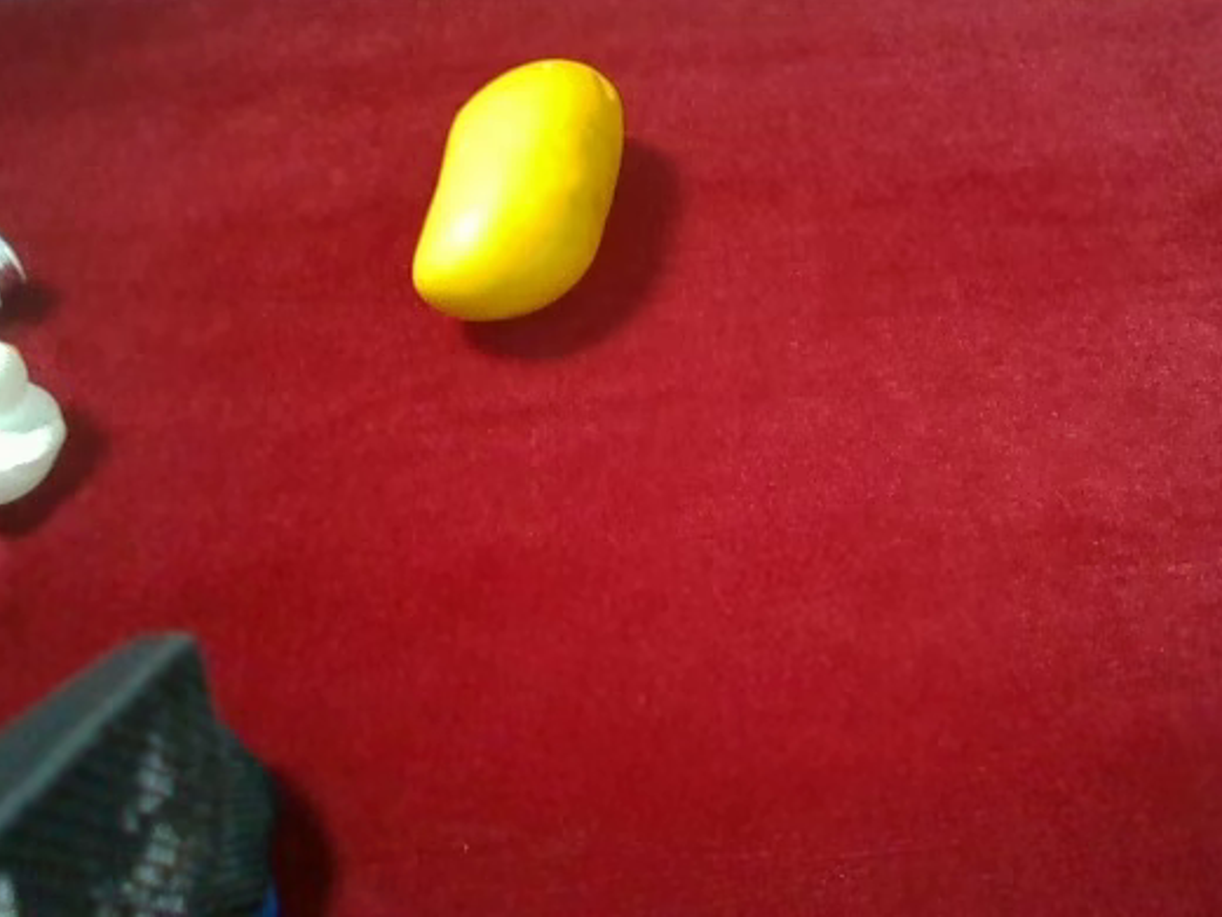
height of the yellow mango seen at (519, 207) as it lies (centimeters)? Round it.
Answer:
6 centimetres.
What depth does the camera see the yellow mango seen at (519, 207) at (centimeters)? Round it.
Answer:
48 centimetres.
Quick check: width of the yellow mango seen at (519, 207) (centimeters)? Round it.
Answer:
6 centimetres.
